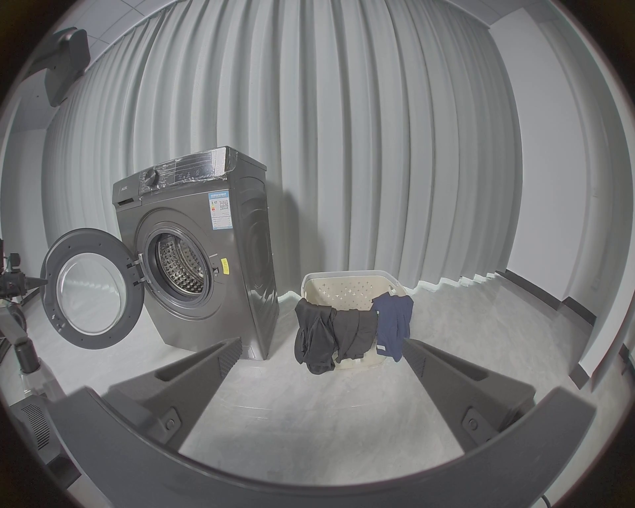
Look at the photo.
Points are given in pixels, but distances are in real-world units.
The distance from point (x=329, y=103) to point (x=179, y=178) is 90 centimetres.
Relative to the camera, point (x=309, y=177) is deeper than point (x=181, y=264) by 32 centimetres.
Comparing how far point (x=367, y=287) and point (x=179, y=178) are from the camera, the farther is point (x=367, y=287).
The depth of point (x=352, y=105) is 82 centimetres.
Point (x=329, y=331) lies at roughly 51 centimetres from the camera.
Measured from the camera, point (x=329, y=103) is 80 centimetres away.
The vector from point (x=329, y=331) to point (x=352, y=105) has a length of 119 centimetres.
